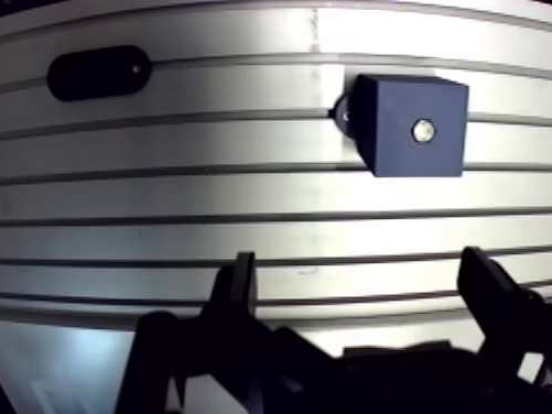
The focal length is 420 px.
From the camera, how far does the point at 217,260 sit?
0.43 metres

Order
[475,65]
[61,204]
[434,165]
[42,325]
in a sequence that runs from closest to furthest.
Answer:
[434,165] < [475,65] < [61,204] < [42,325]

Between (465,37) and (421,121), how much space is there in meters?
0.12

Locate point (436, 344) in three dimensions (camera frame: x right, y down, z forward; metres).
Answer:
(0.192, 0.165, 0.463)

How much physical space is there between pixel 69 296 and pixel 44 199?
0.13 metres

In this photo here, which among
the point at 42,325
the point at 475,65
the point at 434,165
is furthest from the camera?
the point at 42,325

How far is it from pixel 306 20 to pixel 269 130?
104mm

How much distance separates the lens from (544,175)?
39.0 cm

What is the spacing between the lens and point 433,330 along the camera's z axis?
45.3 cm

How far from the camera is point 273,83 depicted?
14.13 inches

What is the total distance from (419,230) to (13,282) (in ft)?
1.56

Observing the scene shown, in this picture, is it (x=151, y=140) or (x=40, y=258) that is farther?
(x=40, y=258)

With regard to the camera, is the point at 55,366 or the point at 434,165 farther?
the point at 55,366

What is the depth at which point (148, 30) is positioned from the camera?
1.110 feet

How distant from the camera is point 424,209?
40.9 centimetres

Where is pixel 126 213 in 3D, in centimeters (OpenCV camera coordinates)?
(-15.0, 0.6, 40.6)

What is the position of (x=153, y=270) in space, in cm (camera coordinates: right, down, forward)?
(-13.0, 6.7, 43.2)

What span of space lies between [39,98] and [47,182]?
89mm

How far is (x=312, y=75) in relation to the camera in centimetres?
35.6

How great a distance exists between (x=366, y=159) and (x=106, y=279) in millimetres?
303

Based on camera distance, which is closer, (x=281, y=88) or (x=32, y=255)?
(x=281, y=88)

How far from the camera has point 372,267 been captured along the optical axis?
43.1cm

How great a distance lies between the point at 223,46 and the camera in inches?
13.60
